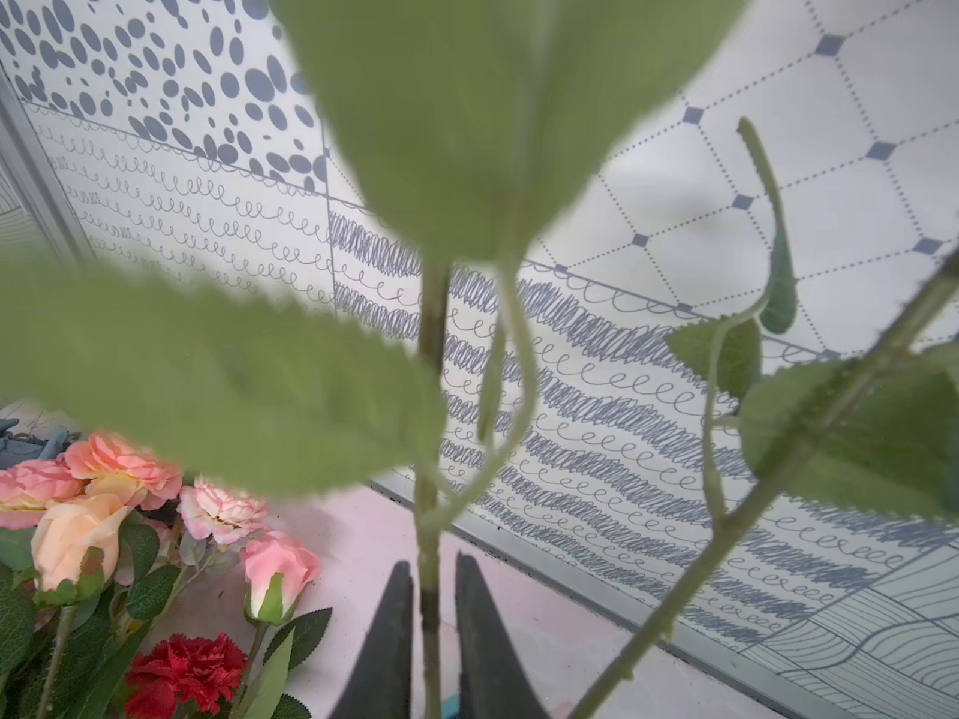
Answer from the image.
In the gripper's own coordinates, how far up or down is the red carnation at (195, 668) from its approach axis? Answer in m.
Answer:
For the arm to point straight at the red carnation at (195, 668), its up/down shift in the gripper's own frame is 0.191 m down.
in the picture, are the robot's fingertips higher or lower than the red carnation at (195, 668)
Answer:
In the picture, the robot's fingertips appear higher than the red carnation at (195, 668).
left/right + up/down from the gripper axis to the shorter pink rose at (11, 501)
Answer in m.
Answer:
Go 0.266 m to the left and 0.105 m down.
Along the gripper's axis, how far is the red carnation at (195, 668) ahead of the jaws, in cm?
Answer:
It's 7.9 cm.
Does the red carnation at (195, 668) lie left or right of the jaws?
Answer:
Left, as far as I can tell.
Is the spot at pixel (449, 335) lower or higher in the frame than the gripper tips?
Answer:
The spot at pixel (449, 335) is higher in the frame.
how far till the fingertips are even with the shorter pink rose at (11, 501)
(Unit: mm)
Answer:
That'd be 124 mm.
